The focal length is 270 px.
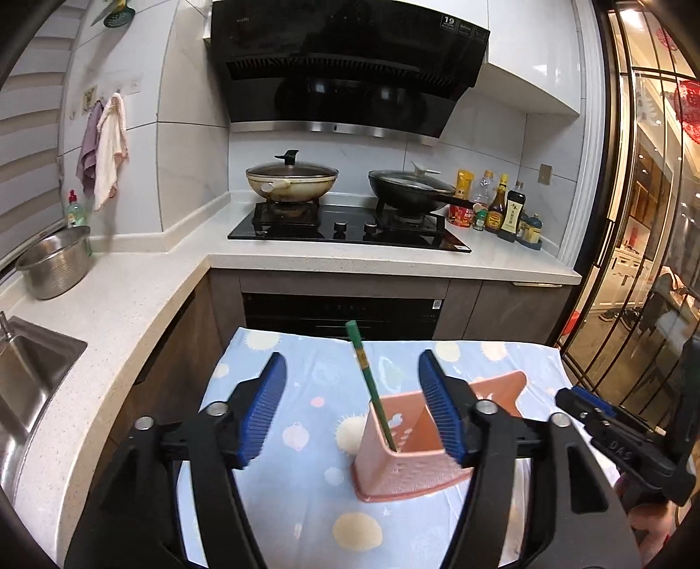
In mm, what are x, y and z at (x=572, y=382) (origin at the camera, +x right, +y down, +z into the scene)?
(1009, 447, 853)

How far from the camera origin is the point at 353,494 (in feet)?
0.798

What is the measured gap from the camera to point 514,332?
90.3 centimetres

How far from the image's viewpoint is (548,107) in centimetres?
75.3

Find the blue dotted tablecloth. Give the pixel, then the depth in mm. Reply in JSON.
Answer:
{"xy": [302, 394], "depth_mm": 368}

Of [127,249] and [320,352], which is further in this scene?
[127,249]

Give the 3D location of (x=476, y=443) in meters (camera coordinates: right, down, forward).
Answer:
(0.037, 0.047, 0.063)

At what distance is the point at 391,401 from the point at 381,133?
107.1cm

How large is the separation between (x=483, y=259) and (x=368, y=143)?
27.20 inches

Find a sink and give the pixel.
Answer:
(26, 372)

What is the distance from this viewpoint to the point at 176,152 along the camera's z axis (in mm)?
583

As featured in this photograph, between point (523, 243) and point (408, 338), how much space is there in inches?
27.95

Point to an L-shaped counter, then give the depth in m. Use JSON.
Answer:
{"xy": [131, 285], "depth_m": 0.454}

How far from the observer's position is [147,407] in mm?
339

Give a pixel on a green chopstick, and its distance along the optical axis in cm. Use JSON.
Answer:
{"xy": [371, 390], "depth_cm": 20.3}

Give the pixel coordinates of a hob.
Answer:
[350,228]

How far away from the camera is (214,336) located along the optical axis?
2.376ft

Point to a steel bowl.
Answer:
(54, 263)

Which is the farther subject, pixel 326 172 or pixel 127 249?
pixel 326 172

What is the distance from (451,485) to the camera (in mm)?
253

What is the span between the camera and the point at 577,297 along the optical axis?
0.865 meters

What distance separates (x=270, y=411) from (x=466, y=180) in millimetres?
1307

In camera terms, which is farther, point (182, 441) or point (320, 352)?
point (320, 352)
